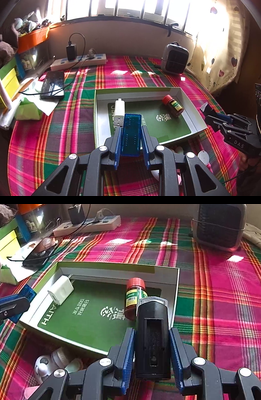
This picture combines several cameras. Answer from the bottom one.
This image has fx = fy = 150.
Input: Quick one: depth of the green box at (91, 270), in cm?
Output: About 26.7cm.
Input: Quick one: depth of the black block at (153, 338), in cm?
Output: About 10.6cm.
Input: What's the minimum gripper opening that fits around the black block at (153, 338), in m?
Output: About 0.024m.
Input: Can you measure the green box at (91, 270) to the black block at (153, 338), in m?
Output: About 0.209m.
